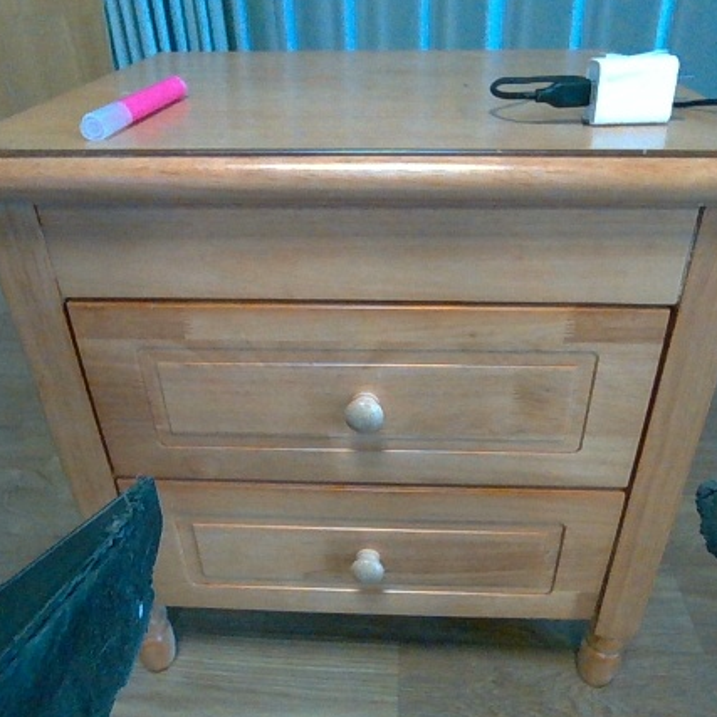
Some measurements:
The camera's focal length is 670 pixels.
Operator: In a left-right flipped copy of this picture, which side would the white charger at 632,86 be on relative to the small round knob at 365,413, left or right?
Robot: Left.
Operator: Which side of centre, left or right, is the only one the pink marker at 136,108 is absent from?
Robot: Right.
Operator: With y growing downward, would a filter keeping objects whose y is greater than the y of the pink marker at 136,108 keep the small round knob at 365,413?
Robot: Yes.
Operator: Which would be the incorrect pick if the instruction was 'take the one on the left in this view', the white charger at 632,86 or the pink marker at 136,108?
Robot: The white charger.
